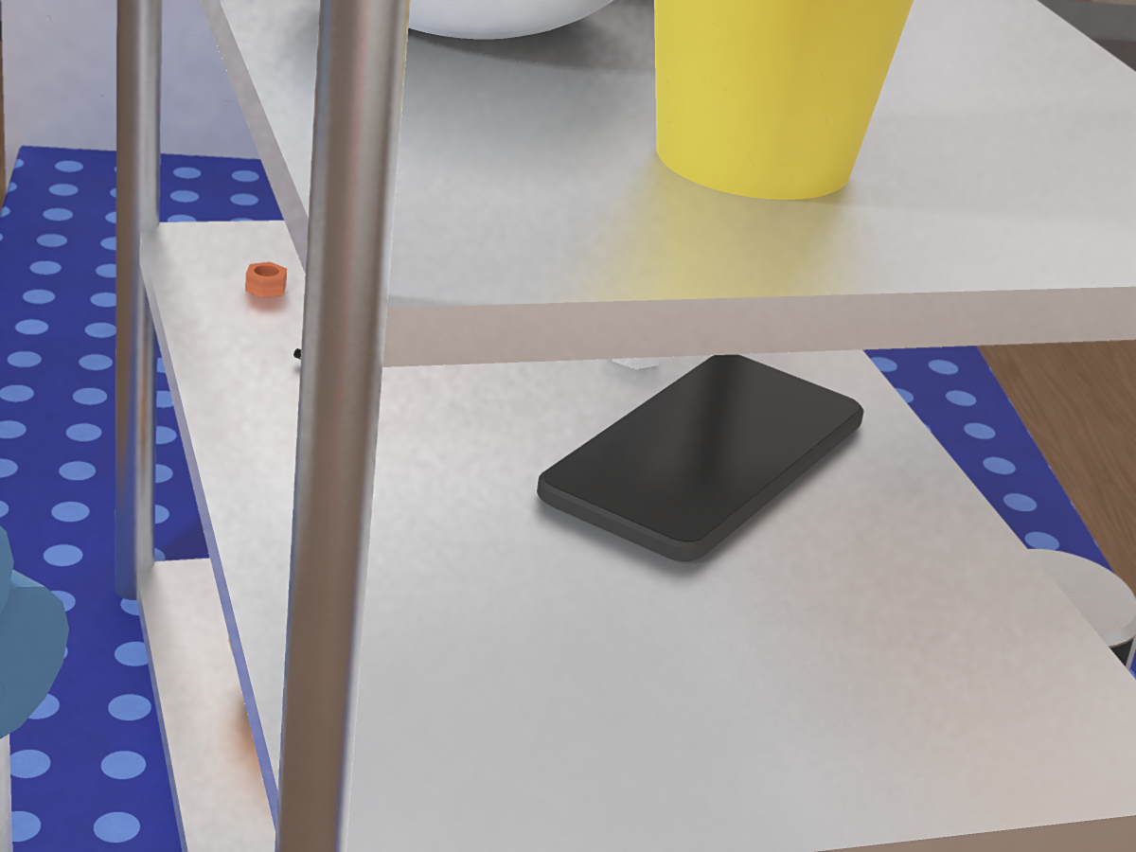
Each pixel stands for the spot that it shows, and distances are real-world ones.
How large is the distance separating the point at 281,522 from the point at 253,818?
19.1cm

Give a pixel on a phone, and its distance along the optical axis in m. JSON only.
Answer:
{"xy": [701, 455], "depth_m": 0.782}

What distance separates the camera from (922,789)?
63.6 centimetres

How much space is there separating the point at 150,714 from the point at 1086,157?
51.9 cm

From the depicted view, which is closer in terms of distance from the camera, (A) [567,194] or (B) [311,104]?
(A) [567,194]

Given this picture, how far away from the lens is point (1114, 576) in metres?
0.923

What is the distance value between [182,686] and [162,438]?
247 mm

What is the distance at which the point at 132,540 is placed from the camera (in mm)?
996

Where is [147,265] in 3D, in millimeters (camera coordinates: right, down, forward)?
(-181, -69, 892)

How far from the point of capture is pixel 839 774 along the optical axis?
2.091ft

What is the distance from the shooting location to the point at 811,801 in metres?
0.625

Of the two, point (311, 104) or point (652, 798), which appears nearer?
point (311, 104)

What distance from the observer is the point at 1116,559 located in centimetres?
269.3

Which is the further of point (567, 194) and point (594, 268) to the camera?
point (567, 194)

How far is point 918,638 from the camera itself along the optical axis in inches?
27.82

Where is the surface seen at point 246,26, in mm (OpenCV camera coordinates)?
(-97, -121, 627)

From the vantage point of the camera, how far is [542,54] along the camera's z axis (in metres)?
0.634

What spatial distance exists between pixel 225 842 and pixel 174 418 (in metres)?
0.373
